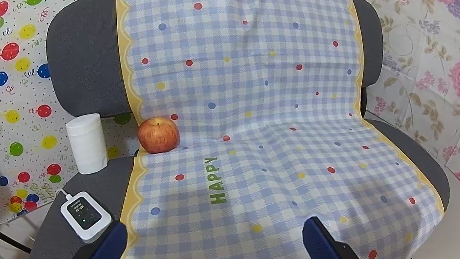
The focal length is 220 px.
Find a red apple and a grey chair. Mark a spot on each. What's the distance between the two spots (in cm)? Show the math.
Red apple: pixel (158, 135), depth ≈ 40.5 cm
Grey chair: pixel (84, 57), depth ≈ 34.1 cm
Difference across the image ≈ 21.8 cm
Depth difference = 40.5 - 34.1 = 6.4 cm
Distance = sqrt(difference across the image^2 + depth difference^2) = sqrt(21.8^2 + 6.4^2) = 22.7 cm
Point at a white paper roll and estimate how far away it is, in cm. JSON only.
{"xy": [87, 143], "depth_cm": 36.4}
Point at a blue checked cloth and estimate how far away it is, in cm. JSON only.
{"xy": [243, 121], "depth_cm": 48.2}
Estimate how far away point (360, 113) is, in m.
0.506
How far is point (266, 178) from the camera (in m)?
0.328
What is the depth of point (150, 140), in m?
0.406
